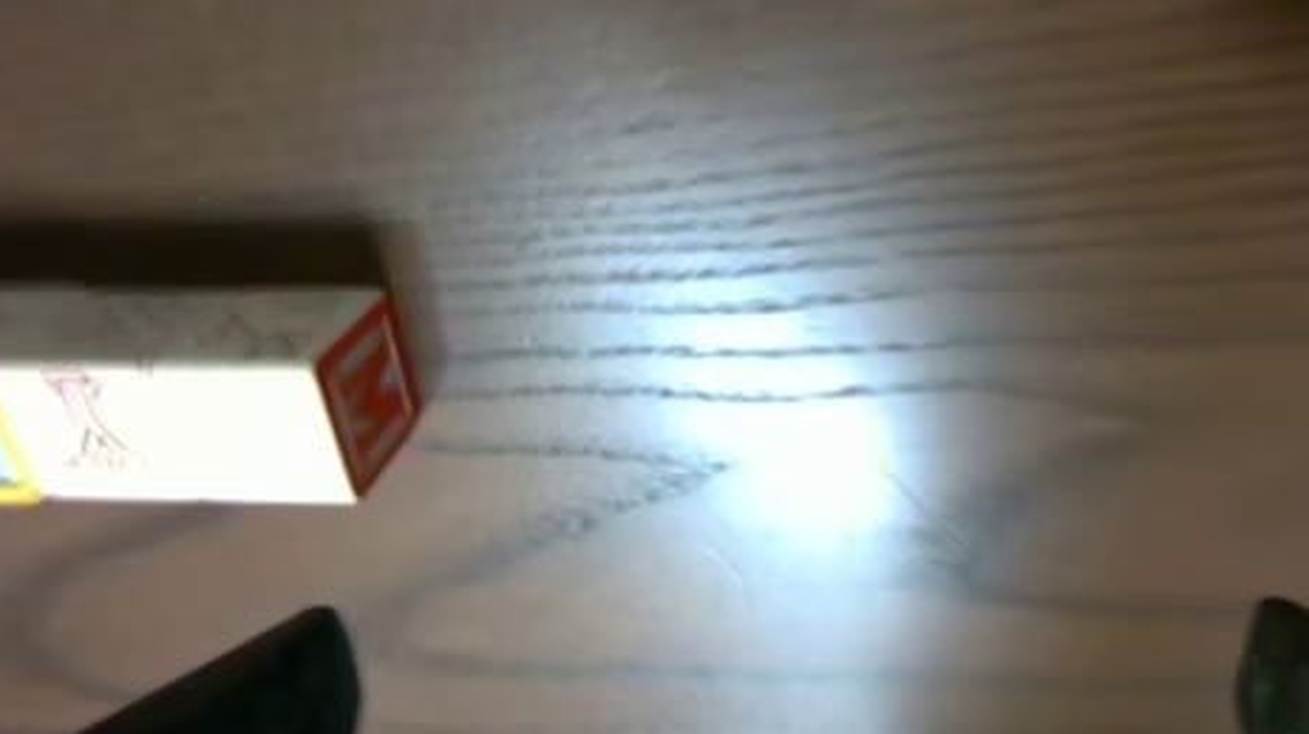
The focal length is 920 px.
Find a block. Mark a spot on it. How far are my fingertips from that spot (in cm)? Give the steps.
Where the fingertips would meet: at (777, 682), depth ≈ 9.5 cm
Block: at (66, 392), depth ≈ 15.9 cm
Ahead = object depth - fingertip depth = 15.9 - 9.5 = 6.4 cm
Right of the fingertips ≈ -12.4 cm
Down from the fingertips ≈ -2.7 cm
Distance = √(ahead² + right² + down²) = √(6.4² + (-12.4)² + (-2.7)²) = 14.2 cm
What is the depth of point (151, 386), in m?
0.157
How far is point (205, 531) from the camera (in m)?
0.212
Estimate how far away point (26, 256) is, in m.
0.181
